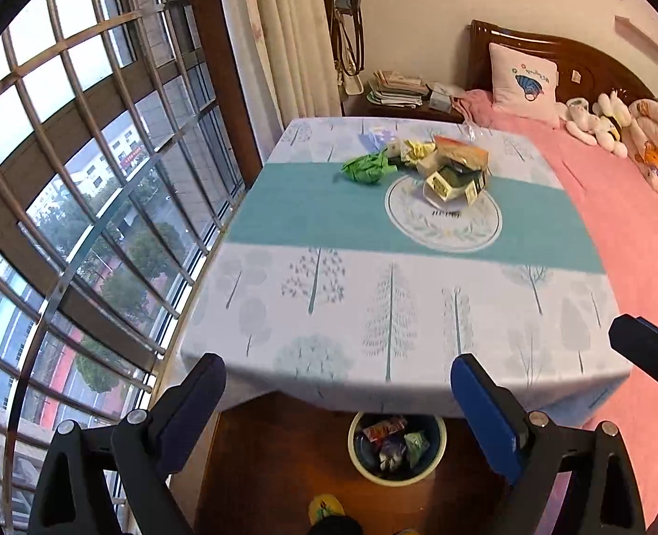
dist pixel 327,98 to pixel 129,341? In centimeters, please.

About 102.2 centimeters.

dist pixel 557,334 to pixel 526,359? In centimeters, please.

About 7.0 centimeters.

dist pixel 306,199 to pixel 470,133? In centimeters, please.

About 46.4 centimeters.

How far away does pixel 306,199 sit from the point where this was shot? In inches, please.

19.4 inches from the camera.

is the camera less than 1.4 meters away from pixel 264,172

yep

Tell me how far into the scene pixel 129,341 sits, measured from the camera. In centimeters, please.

Somewhere near 57.3 centimeters.

